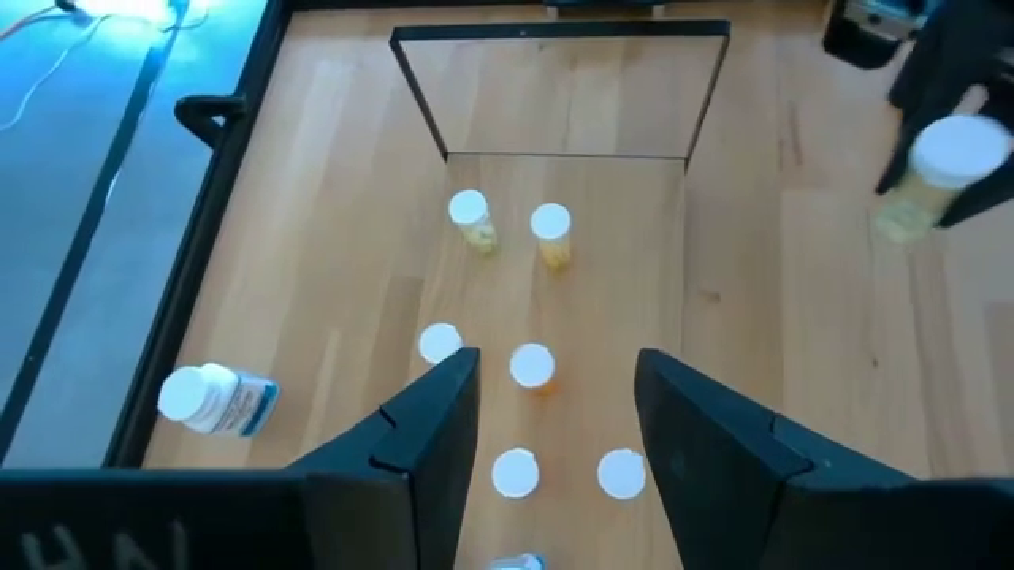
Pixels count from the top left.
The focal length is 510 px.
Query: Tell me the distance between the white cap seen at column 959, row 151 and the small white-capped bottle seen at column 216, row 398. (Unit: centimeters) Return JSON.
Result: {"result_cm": 45.0}
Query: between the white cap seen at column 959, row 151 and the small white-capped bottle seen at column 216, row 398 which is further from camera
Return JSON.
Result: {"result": "small white-capped bottle"}
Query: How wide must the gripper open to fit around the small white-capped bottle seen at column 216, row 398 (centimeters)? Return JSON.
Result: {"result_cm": 5.1}
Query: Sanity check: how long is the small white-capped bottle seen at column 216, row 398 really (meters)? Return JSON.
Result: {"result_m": 0.087}
